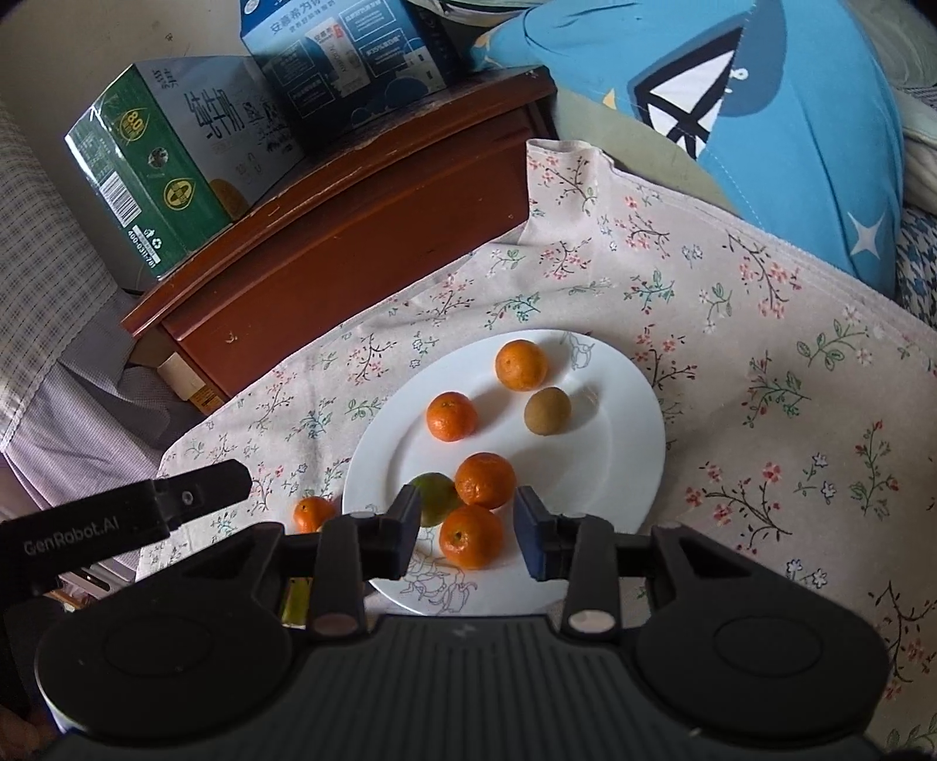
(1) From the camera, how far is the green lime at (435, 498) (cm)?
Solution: 23.8
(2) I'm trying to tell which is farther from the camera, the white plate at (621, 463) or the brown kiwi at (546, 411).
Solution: brown kiwi
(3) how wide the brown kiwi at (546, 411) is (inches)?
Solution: 1.1
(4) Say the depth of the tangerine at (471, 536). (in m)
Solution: 0.206
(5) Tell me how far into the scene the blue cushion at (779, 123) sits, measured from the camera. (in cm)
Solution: 12.3
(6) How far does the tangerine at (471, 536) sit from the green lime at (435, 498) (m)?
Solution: 0.039
